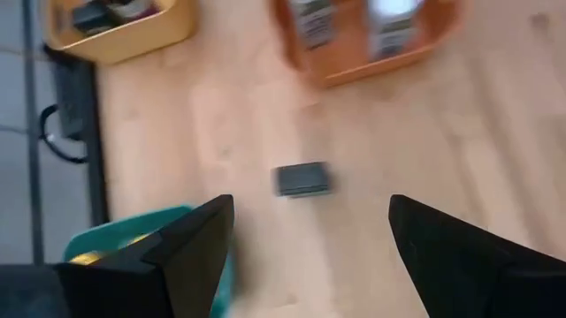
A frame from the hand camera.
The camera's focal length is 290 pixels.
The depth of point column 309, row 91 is 0.39 meters.
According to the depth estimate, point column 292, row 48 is 0.40 meters from the camera.
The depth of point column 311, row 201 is 0.37 meters.
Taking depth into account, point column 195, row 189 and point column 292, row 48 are 0.24 meters apart.
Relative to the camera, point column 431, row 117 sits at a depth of 0.36 meters.
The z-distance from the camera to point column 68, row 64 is 0.47 meters.
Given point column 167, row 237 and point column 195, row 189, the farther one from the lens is point column 195, row 189.
